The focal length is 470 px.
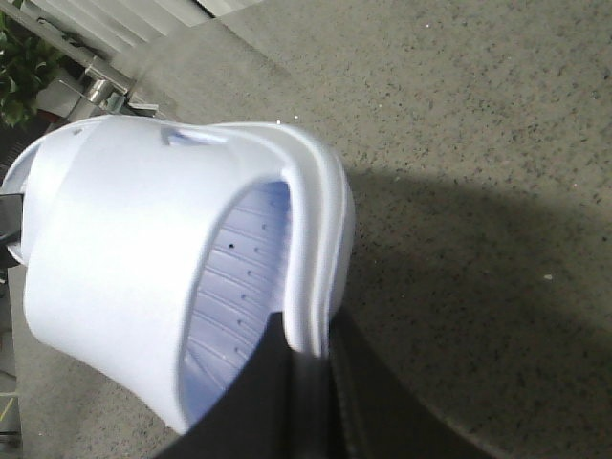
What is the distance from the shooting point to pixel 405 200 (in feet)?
0.937

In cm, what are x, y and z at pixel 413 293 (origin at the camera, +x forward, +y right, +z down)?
(25.0, 5.5, 3.9)

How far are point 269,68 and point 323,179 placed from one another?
456 mm

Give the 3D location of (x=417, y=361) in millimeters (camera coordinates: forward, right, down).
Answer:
(229, 52, 69)

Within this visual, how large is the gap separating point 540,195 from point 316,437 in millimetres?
179

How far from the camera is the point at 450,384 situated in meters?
0.212

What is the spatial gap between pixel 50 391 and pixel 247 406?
581mm

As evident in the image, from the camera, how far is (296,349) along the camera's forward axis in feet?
0.305

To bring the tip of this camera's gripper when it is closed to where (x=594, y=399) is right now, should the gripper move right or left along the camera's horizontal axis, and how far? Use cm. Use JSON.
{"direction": "right", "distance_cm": 10.3}

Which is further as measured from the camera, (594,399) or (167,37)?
(167,37)

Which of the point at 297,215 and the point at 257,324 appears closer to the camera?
the point at 297,215

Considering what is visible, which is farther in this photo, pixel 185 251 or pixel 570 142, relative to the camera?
pixel 570 142

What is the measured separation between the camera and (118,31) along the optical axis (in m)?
1.233

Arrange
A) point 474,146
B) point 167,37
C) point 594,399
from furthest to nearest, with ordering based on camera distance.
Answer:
point 167,37
point 474,146
point 594,399

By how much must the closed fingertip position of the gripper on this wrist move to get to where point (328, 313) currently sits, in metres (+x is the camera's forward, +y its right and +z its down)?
(-0.016, 0.003, -0.012)

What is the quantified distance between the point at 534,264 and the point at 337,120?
214 millimetres

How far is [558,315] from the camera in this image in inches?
7.64

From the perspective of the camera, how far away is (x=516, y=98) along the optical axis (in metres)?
0.263

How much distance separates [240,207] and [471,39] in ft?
0.781

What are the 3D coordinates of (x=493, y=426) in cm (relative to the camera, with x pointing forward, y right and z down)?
(19.1, 7.5, 8.4)

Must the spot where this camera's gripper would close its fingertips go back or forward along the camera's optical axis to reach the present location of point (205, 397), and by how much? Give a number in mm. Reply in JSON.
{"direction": "forward", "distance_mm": 25}

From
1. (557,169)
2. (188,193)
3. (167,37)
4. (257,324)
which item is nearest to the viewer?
(188,193)

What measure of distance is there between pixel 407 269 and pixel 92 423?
0.350 meters

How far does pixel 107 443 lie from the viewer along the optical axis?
400 millimetres

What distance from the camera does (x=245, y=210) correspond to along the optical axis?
0.496ft

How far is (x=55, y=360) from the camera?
22.93 inches

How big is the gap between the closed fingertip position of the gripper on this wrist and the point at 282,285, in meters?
0.030
